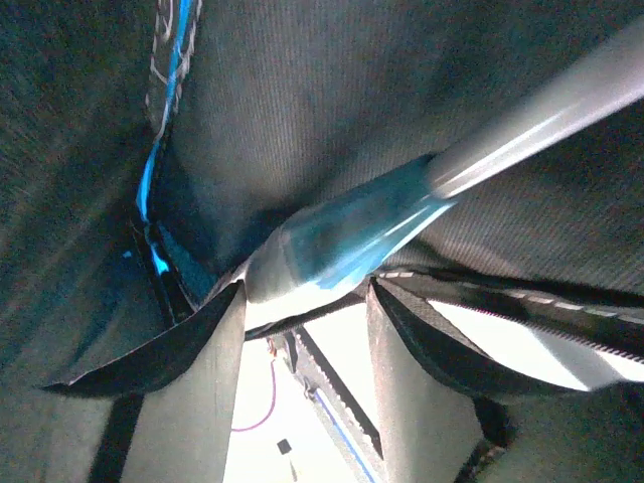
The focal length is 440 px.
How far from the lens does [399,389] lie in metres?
0.095

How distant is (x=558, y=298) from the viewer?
0.124 metres

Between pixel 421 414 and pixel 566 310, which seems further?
pixel 566 310

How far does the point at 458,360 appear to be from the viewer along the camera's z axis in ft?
0.275

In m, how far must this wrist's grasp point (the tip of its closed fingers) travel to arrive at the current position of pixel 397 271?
0.045

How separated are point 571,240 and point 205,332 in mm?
94

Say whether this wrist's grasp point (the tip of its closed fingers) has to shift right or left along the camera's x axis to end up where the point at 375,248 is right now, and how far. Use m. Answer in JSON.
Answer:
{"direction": "right", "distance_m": 0.020}

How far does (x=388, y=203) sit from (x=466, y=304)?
64 mm

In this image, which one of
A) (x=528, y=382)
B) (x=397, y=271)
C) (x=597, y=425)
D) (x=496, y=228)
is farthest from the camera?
(x=397, y=271)

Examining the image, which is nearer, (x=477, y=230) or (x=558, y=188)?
(x=558, y=188)

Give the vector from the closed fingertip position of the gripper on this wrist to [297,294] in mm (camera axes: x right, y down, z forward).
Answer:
(-2, -1, -15)

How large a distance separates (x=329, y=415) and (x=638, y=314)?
387 mm

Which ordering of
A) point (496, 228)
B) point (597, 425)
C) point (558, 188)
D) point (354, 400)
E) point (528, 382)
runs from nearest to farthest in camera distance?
point (597, 425), point (528, 382), point (558, 188), point (496, 228), point (354, 400)

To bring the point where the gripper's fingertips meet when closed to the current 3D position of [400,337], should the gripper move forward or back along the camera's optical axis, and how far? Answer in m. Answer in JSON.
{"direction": "back", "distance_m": 0.052}

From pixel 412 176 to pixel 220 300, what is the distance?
2.47 inches

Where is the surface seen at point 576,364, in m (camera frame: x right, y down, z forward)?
(0.076, 0.037, 0.131)

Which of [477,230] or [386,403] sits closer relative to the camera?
[386,403]

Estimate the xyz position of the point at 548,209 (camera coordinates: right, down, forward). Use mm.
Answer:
(58, -8, 112)

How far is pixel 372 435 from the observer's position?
1.160 ft

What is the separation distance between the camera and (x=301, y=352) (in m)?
0.462

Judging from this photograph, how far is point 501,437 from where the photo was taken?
0.050 metres

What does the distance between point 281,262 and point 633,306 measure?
0.093 meters

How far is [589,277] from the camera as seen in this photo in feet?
0.374

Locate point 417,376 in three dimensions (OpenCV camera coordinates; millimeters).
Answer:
(18, 25, 81)

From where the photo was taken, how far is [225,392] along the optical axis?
0.362ft

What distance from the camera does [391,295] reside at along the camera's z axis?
5.07 inches
